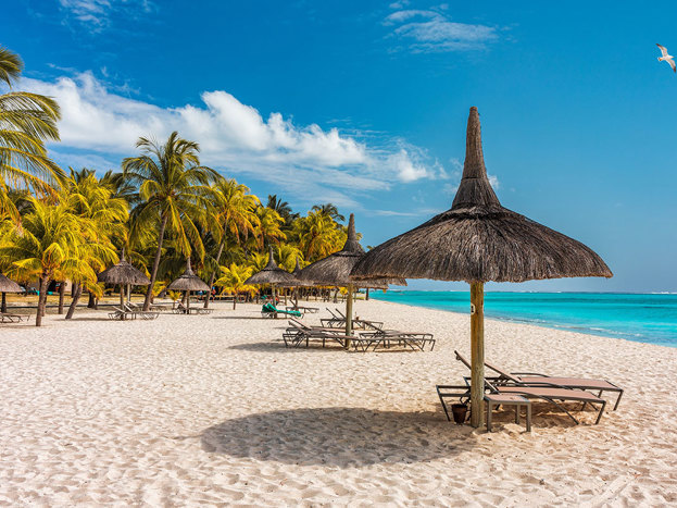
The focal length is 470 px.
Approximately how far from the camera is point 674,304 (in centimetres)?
7403

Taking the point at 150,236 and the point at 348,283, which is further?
the point at 150,236

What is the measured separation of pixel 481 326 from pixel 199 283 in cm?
1969

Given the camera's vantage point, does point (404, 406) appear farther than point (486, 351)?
No

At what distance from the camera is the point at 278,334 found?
14.3 metres

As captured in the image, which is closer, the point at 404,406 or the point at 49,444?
the point at 49,444

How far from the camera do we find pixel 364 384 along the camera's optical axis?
7135 mm

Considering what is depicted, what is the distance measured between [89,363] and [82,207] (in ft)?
46.1

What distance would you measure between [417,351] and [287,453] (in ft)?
22.5

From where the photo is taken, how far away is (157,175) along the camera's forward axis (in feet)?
73.6

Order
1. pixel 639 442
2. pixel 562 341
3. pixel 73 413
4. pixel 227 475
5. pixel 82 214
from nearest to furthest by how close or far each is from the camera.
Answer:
pixel 227 475 < pixel 639 442 < pixel 73 413 < pixel 562 341 < pixel 82 214

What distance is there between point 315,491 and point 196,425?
2113 millimetres

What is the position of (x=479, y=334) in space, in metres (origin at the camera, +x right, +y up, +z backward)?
(1.44, -0.82, -4.70)

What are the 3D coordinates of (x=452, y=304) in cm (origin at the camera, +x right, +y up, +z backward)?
(1767, -773, -7131)

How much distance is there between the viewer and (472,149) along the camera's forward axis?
16.9 ft

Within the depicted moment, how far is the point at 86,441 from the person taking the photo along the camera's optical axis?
4563 mm

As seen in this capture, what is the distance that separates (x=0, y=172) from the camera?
12356 mm

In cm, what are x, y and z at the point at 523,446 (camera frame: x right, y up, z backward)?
(175, -182, -434)

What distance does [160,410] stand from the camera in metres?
5.67

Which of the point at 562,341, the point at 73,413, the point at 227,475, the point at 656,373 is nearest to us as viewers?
the point at 227,475

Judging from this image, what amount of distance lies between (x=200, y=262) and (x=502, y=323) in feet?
78.1

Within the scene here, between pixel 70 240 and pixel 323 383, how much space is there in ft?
40.4

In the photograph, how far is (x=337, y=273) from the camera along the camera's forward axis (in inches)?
435
